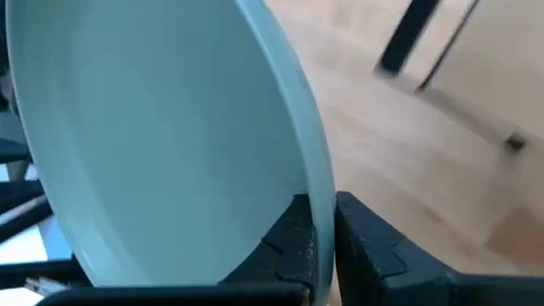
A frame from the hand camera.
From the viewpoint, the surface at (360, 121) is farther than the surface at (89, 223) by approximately 0.145 meters.
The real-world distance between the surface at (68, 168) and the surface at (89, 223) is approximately 0.031 meters.
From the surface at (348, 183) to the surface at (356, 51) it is 0.131 meters.
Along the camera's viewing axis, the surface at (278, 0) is 0.446 meters out.
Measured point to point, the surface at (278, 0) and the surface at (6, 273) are 0.578 meters apart.
